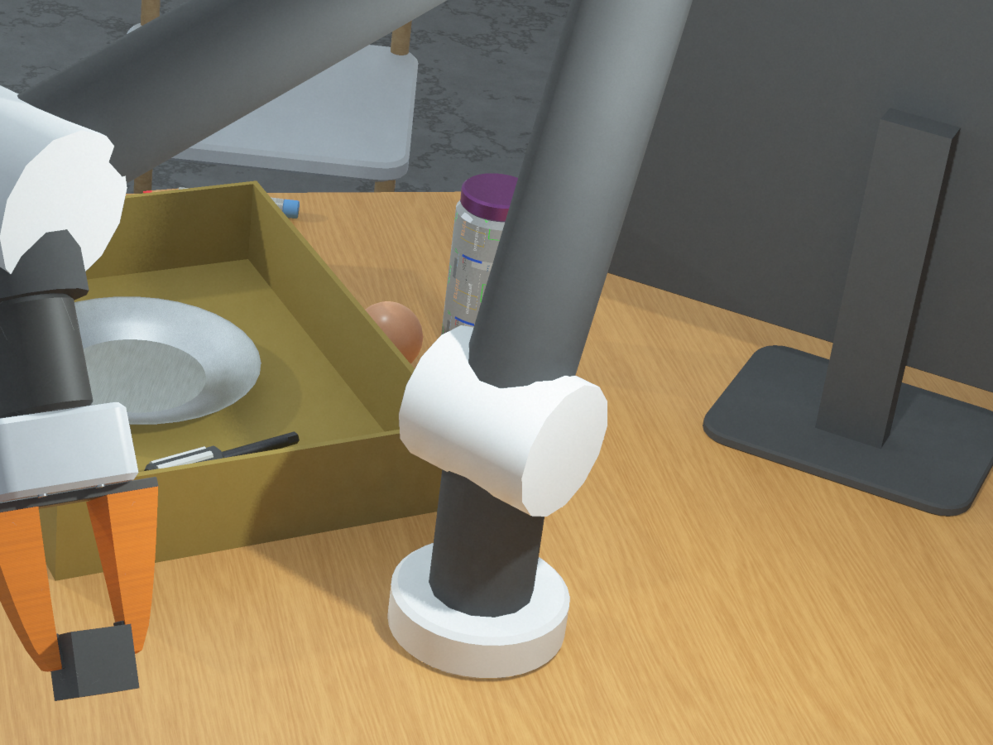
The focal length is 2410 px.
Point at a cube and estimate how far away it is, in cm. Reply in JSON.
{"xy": [96, 663], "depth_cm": 129.1}
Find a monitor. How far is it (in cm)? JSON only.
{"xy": [835, 229], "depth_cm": 186.8}
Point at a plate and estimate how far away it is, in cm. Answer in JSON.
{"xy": [164, 358], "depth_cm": 190.5}
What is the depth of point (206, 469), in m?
1.659
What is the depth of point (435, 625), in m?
1.596
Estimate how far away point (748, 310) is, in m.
1.931
